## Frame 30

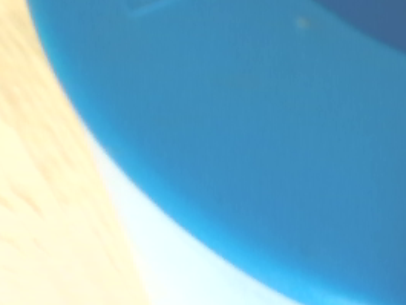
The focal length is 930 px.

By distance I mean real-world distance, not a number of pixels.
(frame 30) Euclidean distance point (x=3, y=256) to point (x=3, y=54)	7.3 centimeters.
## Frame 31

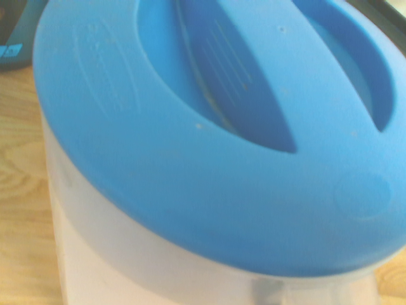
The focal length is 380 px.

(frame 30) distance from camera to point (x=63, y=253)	34.8 centimeters.
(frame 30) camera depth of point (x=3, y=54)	32.8 centimeters.
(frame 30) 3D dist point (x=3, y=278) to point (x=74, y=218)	3.3 centimeters.
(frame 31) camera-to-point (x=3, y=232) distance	28.2 centimeters.
